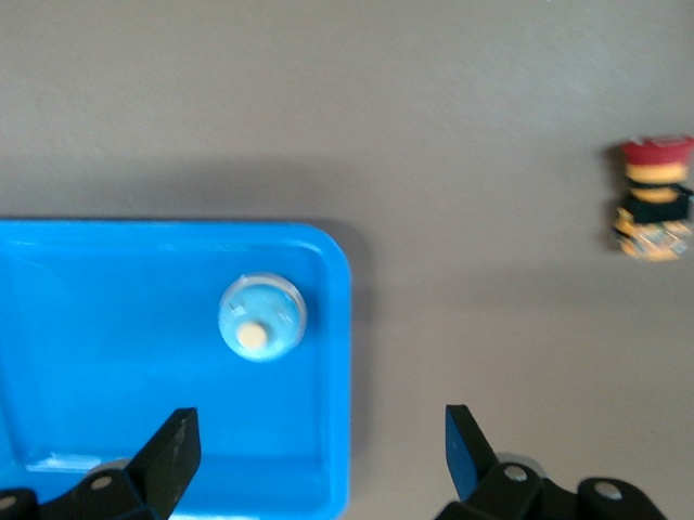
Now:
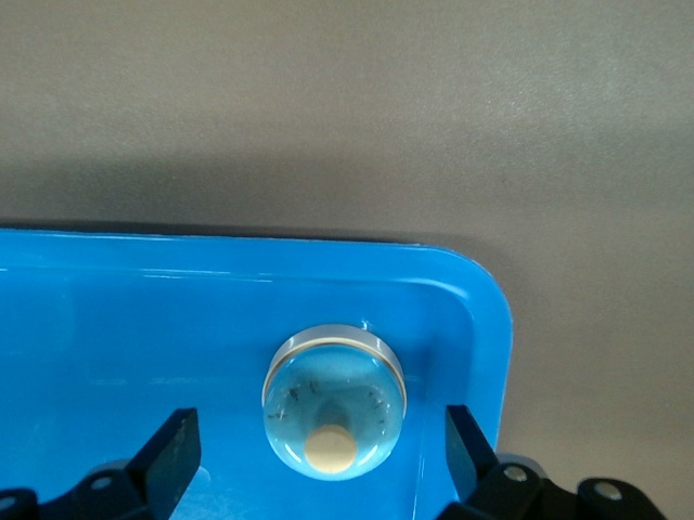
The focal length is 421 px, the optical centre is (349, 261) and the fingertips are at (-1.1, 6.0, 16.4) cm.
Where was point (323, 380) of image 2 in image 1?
[250, 301]
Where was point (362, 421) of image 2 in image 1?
[271, 323]
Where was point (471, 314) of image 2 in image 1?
[326, 264]
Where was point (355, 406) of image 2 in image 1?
[266, 315]
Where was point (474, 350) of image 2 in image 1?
[329, 285]
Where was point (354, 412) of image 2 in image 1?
[265, 317]
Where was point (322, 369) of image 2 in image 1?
[250, 296]
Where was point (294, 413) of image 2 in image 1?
[233, 318]
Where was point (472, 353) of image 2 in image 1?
[328, 287]
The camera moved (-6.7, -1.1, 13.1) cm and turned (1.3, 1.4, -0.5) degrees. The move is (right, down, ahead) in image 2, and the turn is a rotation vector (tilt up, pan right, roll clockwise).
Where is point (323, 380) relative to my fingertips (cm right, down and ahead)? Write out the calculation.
In image 1: (250, 301)
Lens distortion: small
Corrected for the turn = (250, 301) rotated by (-1.3, -1.4, 0.5) degrees = (238, 310)
Parallax in x = 238 - 323 = -85 px
Pixels from centre = 238 - 349 = -111 px
Depth = (focal length * move right - pixels from centre * move ahead) / parallax = (421 * (-6.7) - (-111) * 13.1) / (-85) = (-2820.7 - (-1454.1)) / (-85) = -1366.6 / (-85) = 16.1 cm
Right of the camera = (x - centre x) * depth / focal length = (323 - 349) * 16.1 / 421 = -1.0 cm
Down from the camera = (y - centre y) * depth / focal length = (380 - 261) * 16.1 / 421 = 4.6 cm
Offset = (right, down, depth) - fingertips = (-1.0, 4.6, 16.1) - (-1.1, 6.0, 16.4) = (0.1, -1.4, -0.3) cm
Is that point where the fingertips would close? maybe
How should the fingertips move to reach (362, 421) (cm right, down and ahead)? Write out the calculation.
In image 1: (271, 323)
Lens distortion: small
Corrected for the turn = (271, 323) rotated by (-1.3, -1.4, 0.5) degrees = (259, 332)
Parallax in x = 259 - 362 = -103 px
Pixels from centre = 259 - 349 = -90 px
Depth = (focal length * move right - pixels from centre * move ahead) / parallax = (421 * (-6.7) - (-90) * 13.1) / (-103) = (-2820.7 - (-1179)) / (-103) = -1641.7 / (-103) = 15.9 cm
Right of the camera = (x - centre x) * depth / focal length = (362 - 349) * 15.9 / 421 = 0.5 cm
Down from the camera = (y - centre y) * depth / focal length = (421 - 261) * 15.9 / 421 = 6.0 cm
Offset = (right, down, depth) - fingertips = (0.5, 6.0, 15.9) - (-1.1, 6.0, 16.4) = (1.6, 0.0, -0.5) cm
Is that point where the fingertips would close? yes
